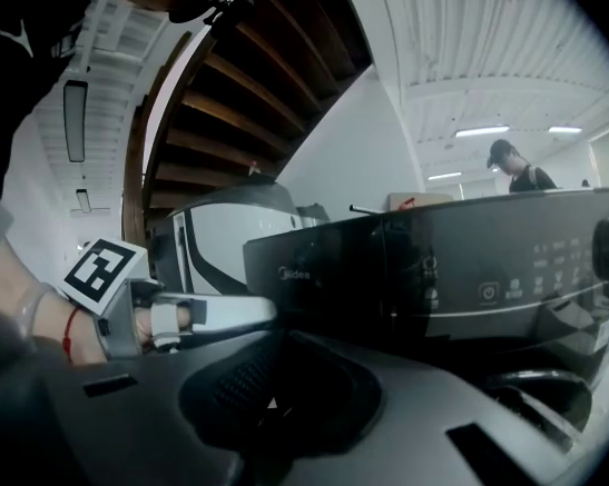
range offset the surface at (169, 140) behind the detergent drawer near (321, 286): 64.2 cm
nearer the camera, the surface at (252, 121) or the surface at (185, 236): the surface at (185, 236)
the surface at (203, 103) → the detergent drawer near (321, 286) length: 132.9 cm
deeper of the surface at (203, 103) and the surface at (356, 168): the surface at (356, 168)
